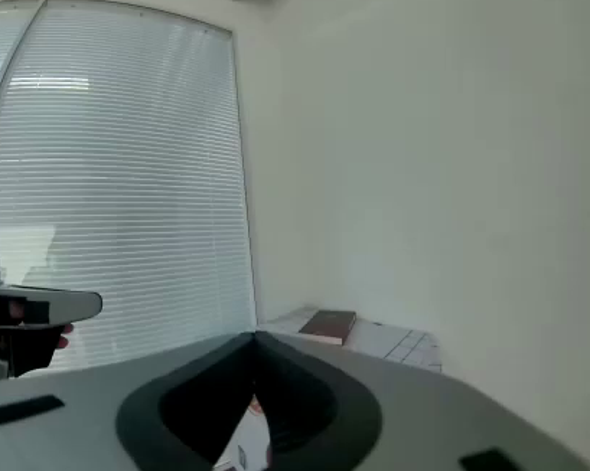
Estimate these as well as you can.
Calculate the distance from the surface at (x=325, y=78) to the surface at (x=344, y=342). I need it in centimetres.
Around 109.1 centimeters, point to point.
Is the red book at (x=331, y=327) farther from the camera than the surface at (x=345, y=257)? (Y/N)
N.
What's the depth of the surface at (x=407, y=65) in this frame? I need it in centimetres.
Roughly 62.4 centimeters from the viewpoint.
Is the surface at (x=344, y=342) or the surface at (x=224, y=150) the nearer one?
The surface at (x=344, y=342) is the nearer one.
